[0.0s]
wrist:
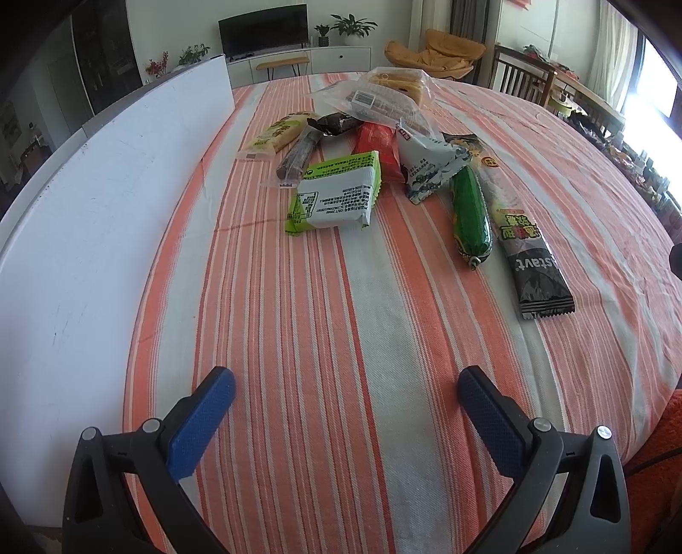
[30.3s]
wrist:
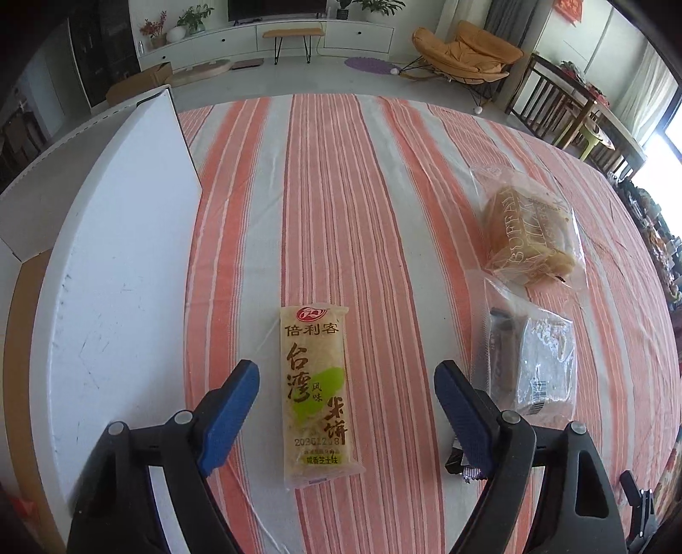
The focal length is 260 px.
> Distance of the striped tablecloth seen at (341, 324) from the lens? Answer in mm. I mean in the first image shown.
127
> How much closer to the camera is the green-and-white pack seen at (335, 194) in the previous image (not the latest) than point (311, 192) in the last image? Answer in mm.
50
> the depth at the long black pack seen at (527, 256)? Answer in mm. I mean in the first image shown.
134
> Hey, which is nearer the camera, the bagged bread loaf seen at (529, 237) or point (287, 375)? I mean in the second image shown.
point (287, 375)
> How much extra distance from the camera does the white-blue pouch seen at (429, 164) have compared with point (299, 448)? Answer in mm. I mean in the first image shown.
65
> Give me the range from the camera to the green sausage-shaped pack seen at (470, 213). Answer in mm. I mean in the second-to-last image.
142
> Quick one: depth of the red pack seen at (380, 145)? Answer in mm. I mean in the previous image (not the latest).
167
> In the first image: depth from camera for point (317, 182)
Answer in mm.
156
